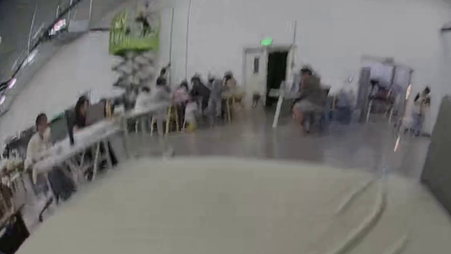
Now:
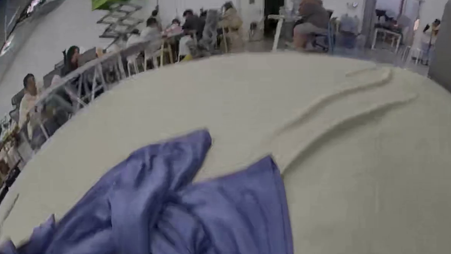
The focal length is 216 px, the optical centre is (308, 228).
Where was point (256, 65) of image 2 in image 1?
[253, 188]
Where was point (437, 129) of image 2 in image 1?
out of view
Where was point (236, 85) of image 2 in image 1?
[232, 231]
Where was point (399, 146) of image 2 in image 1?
out of view
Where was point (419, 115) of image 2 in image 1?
out of view
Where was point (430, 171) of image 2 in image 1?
out of view
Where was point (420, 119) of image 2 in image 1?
out of view
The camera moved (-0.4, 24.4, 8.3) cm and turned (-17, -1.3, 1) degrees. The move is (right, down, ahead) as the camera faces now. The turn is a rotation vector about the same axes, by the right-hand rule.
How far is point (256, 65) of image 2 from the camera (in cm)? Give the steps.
Match in image 1: (253, 188)
Lens distortion: too large to triangulate
Depth ≈ 67.9 cm
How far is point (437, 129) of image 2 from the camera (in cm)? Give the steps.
Match in image 1: out of view, so can't triangulate
Depth ≈ 42.4 cm
